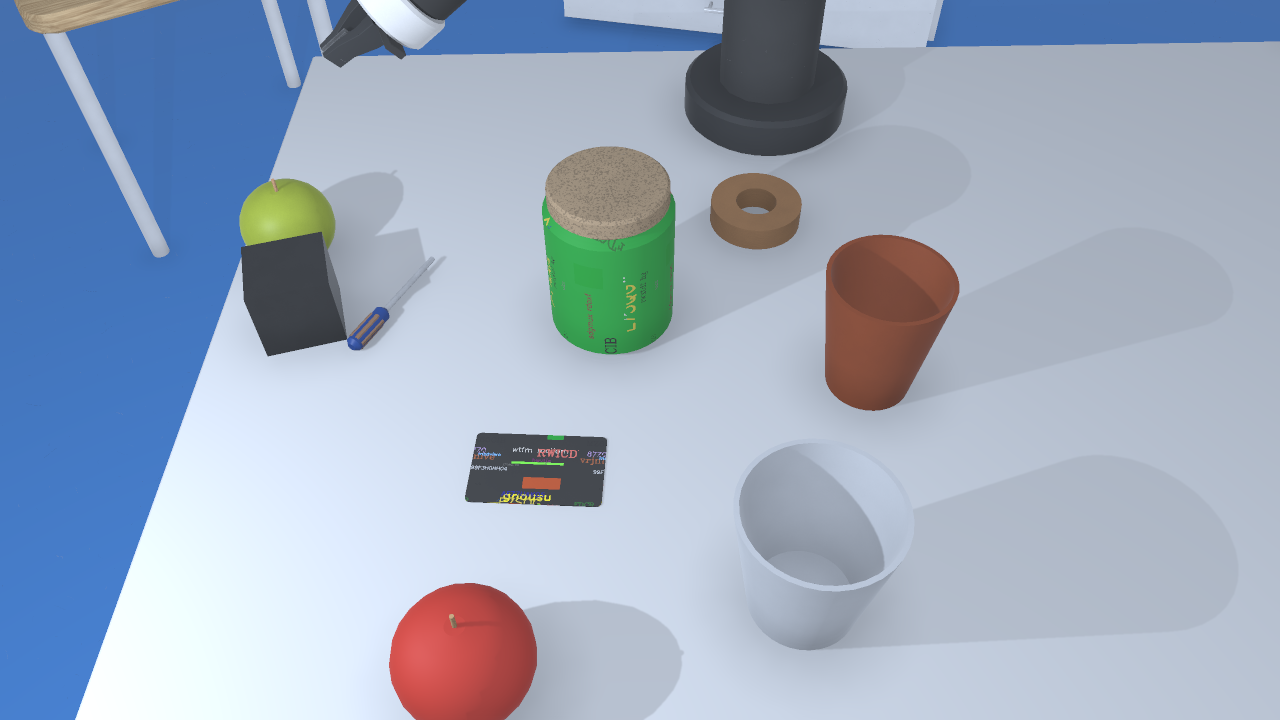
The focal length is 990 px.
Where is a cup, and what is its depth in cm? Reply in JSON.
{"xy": [886, 292], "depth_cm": 66.7}
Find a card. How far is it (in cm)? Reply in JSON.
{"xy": [537, 470], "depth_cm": 63.5}
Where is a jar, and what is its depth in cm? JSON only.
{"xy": [610, 248], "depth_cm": 62.2}
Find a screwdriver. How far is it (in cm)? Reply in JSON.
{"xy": [381, 314], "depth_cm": 71.4}
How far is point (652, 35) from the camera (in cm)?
222.8
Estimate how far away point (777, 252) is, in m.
0.772
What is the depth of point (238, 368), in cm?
69.5
